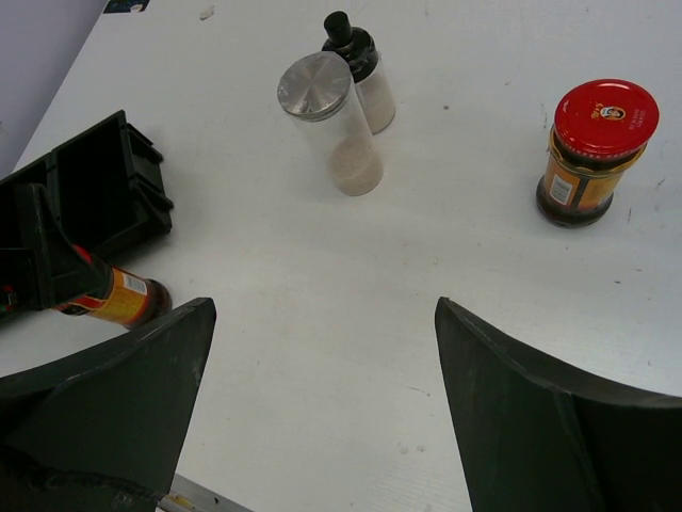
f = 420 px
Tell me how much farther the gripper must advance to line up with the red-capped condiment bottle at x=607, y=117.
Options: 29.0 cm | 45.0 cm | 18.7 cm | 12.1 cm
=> 18.7 cm
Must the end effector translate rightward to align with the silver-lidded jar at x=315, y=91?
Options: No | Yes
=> No
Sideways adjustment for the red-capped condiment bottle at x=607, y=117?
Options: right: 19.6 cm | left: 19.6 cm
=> right: 19.6 cm
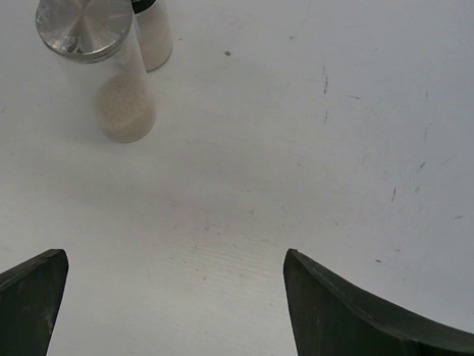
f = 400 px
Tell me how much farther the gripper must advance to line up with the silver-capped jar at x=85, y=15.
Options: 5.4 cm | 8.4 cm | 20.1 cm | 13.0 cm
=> 20.1 cm
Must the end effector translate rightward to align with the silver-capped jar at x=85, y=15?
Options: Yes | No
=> No
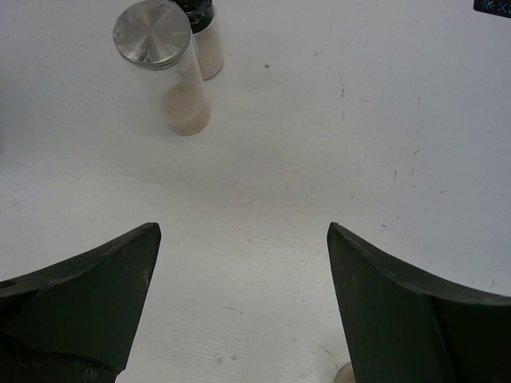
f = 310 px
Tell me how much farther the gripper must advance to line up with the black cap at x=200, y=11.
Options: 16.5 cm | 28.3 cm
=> 28.3 cm
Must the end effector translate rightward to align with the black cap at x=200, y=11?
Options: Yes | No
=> No
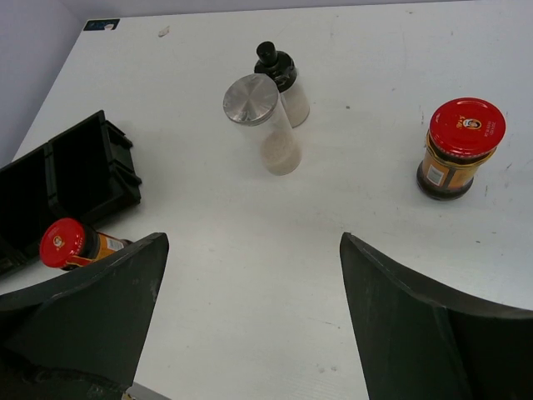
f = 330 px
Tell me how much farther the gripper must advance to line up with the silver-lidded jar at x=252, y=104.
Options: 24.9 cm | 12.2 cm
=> 24.9 cm
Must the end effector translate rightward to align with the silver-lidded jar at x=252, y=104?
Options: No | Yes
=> No
